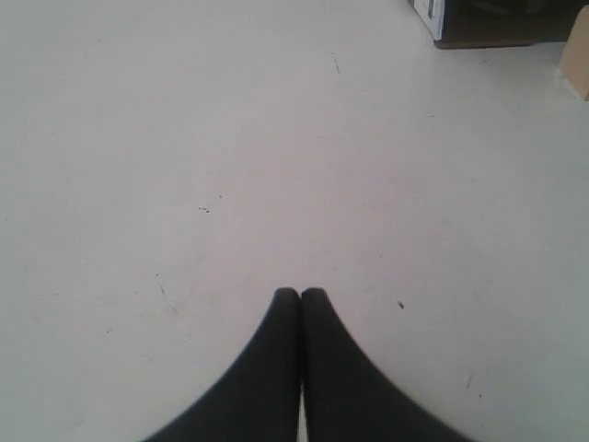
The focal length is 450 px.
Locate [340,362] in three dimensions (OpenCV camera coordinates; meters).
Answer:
(0.009, 0.029, 0.081)

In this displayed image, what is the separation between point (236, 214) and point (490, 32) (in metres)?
0.358

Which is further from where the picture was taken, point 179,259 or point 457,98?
point 457,98

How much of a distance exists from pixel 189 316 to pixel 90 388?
5.5 cm

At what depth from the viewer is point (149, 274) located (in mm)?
265

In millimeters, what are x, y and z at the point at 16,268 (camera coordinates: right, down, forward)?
(-164, 40, 271)

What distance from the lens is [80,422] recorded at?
0.206m

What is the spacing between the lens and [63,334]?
0.238 m

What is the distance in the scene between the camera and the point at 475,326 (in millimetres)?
236

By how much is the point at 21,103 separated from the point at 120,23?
182mm

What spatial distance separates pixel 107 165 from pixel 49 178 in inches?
1.58

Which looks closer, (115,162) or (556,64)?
(115,162)

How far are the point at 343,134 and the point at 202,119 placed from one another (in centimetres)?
12.1

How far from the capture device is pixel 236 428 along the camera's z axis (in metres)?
0.061

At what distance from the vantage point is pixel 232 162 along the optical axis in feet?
1.123

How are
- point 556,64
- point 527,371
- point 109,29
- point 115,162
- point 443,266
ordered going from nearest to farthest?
1. point 527,371
2. point 443,266
3. point 115,162
4. point 556,64
5. point 109,29

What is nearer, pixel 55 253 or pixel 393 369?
pixel 393 369

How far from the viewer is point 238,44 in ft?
1.626

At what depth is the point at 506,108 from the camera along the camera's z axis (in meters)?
0.388

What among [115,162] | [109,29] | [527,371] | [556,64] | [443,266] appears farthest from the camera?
[109,29]

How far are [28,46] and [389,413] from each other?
563 mm

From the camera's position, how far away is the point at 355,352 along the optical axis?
0.280 feet

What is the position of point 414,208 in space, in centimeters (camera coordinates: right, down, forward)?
(8.1, 0.5, 30.1)
